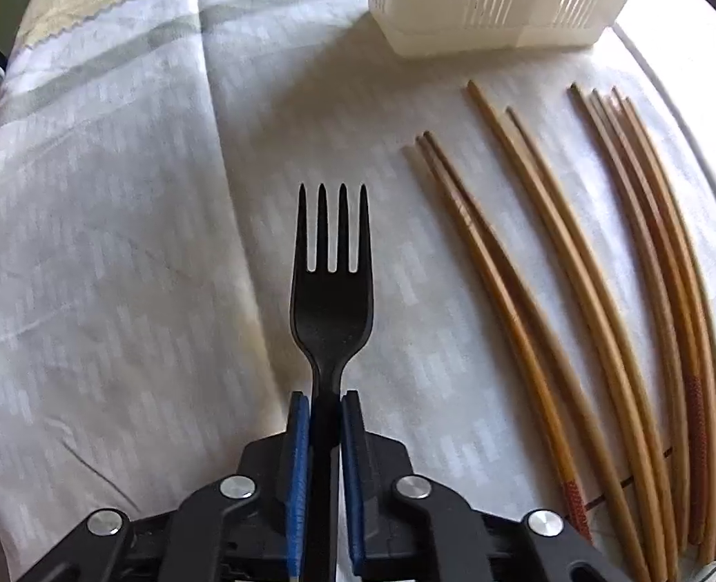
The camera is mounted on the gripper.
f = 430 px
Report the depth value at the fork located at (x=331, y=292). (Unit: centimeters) 13.2
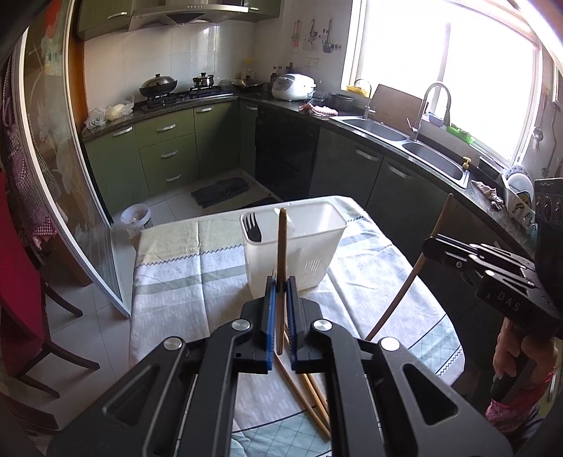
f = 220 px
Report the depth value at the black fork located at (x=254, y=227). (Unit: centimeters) 30.5
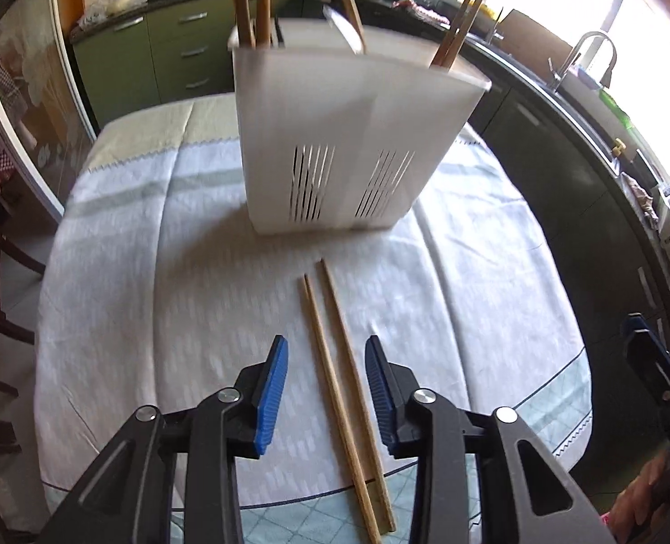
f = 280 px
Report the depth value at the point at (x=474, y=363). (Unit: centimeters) 21.1
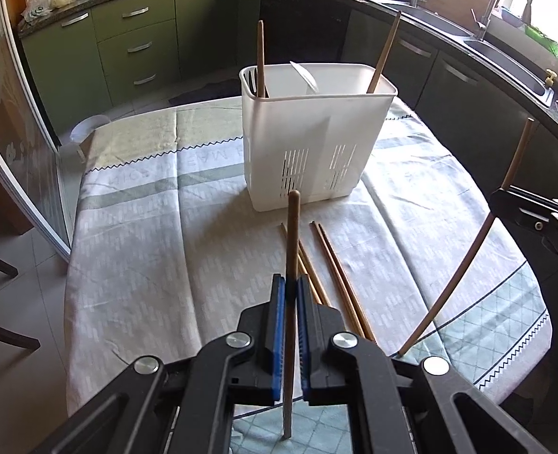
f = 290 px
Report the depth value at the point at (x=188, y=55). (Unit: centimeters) 152.0
